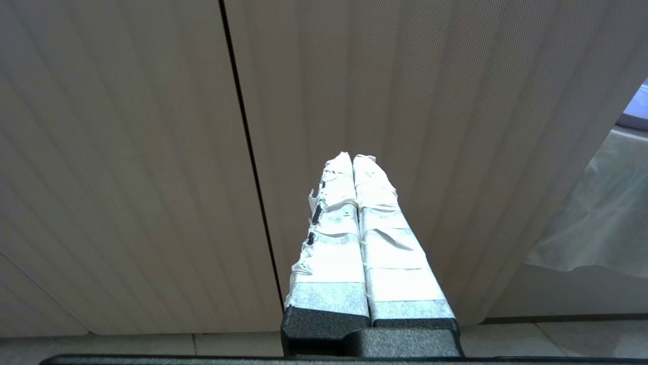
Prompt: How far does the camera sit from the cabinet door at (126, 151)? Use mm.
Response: About 368 mm

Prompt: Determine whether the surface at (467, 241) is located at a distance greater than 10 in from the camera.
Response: Yes

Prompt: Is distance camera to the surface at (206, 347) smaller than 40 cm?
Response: No

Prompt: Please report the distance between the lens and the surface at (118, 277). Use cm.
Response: About 54.4 cm

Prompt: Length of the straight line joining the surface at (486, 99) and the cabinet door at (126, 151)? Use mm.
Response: About 390 mm

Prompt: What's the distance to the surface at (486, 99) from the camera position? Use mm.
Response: About 334 mm

